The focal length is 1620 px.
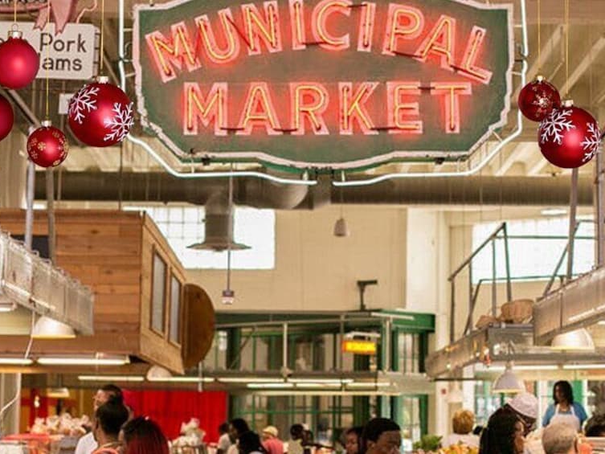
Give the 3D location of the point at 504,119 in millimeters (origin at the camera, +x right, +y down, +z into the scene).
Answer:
(961, -513, 7700)

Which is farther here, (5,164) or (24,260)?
(5,164)

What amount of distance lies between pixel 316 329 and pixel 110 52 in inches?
518

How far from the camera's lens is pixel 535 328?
1069 centimetres

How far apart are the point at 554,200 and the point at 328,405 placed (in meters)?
9.32

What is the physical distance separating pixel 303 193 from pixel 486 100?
1376 cm

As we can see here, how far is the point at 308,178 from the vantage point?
790 centimetres

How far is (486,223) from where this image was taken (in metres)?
29.9

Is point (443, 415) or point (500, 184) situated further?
point (443, 415)

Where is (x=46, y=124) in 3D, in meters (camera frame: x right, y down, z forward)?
(-1.25, -0.50, 7.88)

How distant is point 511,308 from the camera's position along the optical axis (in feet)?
43.2

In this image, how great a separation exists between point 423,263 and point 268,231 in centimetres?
291

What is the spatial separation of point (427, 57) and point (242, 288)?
72.0 feet

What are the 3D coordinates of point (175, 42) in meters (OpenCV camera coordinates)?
(-0.63, -0.91, 7.99)

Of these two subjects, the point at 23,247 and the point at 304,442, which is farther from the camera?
the point at 304,442

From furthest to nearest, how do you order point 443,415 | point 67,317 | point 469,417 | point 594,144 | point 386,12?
point 443,415 → point 469,417 → point 67,317 → point 386,12 → point 594,144

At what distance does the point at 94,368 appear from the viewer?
17.6 meters

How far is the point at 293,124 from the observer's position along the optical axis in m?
7.78

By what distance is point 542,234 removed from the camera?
29077mm

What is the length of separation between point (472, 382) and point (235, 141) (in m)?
22.7

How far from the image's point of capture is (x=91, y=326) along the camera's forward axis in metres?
11.0

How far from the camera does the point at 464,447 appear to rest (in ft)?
39.6

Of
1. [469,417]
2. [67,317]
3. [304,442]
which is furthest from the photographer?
[304,442]
